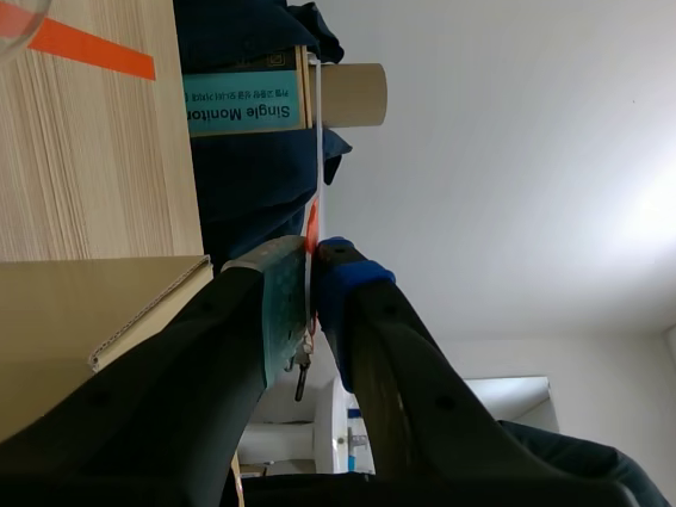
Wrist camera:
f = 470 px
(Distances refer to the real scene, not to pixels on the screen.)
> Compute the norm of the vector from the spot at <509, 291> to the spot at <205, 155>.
1718 millimetres.
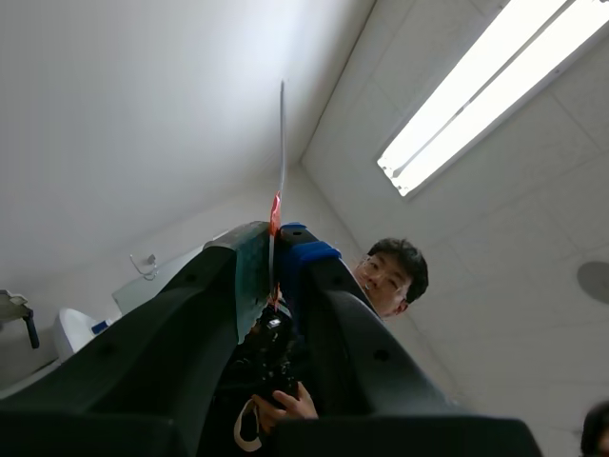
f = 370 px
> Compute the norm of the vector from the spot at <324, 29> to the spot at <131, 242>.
1650 millimetres.
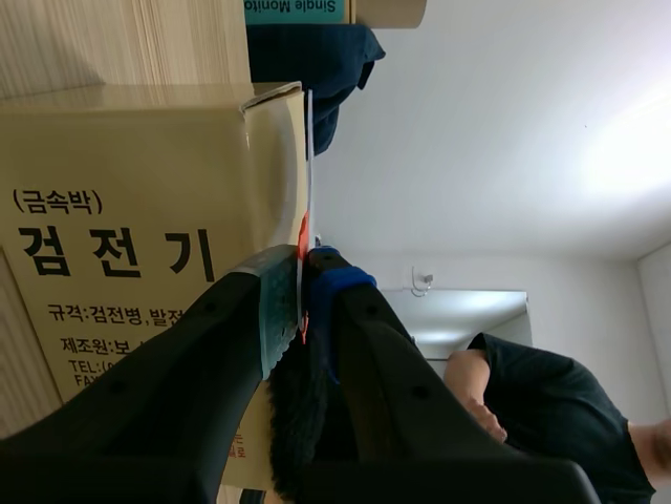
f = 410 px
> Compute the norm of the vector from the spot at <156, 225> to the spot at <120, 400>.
89 millimetres.
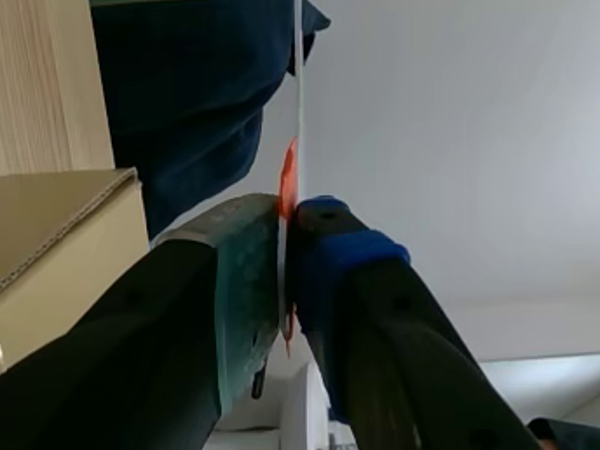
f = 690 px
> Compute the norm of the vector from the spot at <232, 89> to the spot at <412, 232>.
1509 millimetres.
